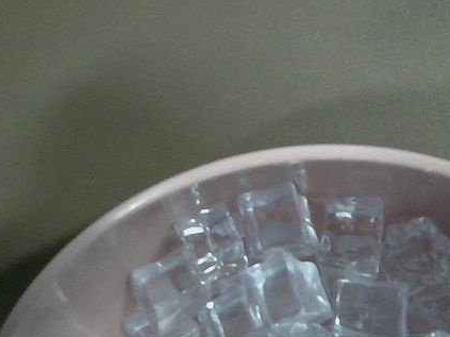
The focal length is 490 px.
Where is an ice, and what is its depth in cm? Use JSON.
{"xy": [276, 215], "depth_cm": 16.4}
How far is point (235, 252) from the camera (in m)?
0.168
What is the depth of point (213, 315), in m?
0.175
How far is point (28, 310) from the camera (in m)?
0.126
